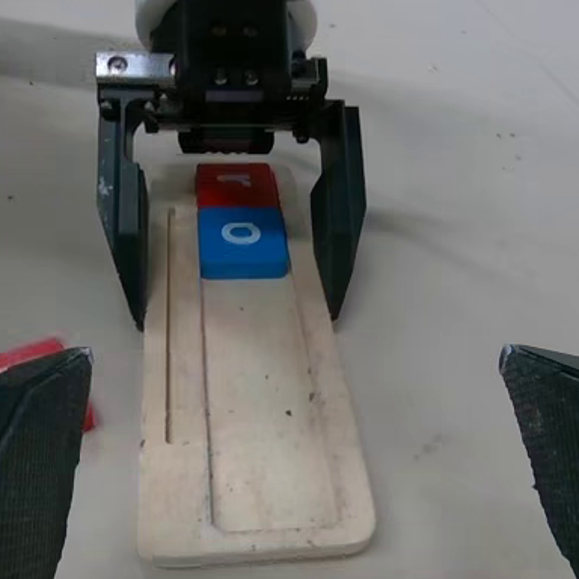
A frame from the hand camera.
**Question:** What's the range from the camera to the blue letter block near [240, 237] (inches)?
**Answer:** 8.5

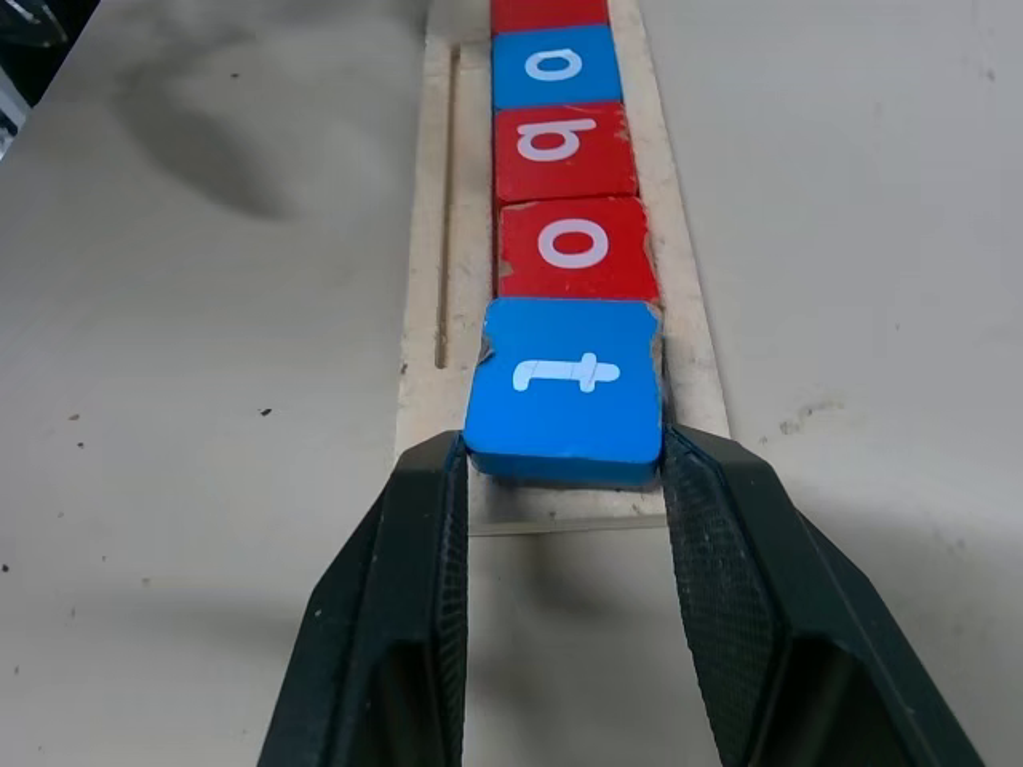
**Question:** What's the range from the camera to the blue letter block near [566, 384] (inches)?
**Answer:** 3.8

